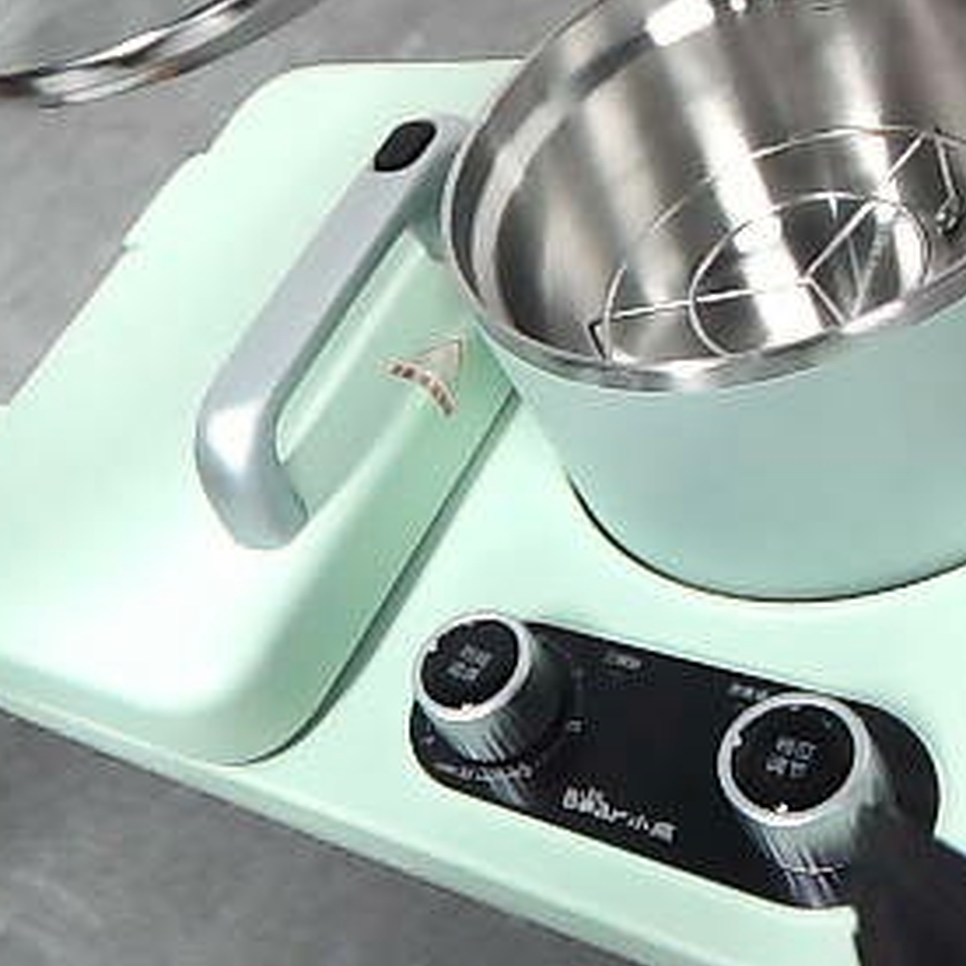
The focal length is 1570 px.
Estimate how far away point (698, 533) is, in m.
0.376
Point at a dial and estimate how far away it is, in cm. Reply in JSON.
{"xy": [491, 684], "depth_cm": 38.1}
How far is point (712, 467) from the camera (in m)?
0.350
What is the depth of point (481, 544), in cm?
44.0
